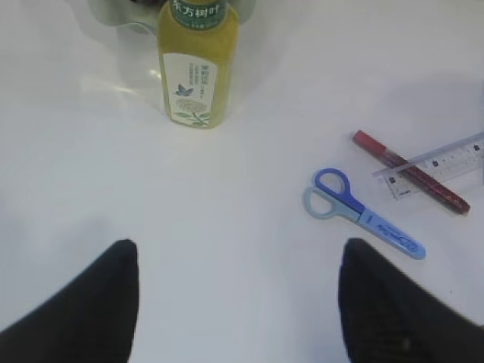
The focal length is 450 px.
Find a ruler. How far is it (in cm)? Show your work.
Location: (448, 162)
Endpoints: (444, 146), (456, 177)
Size in the image = √((456 − 444)² + (177 − 146)²) = 33 px
Actual size ≈ 3.4 cm
Depth = focal length × actual size ÷ size in the image = 450 × 3.4 ÷ 33 = 46.4 cm
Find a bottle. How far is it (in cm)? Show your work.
Location: (197, 21)
Endpoints: (158, 37), (236, 37)
Size in the image = 236 − 158 = 78 px
Actual size ≈ 5.9 cm
Depth = focal length × actual size ÷ size in the image = 450 × 5.9 ÷ 78 = 34.0 cm
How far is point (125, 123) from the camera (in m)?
0.455
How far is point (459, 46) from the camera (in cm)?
52.6
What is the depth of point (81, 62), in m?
0.477
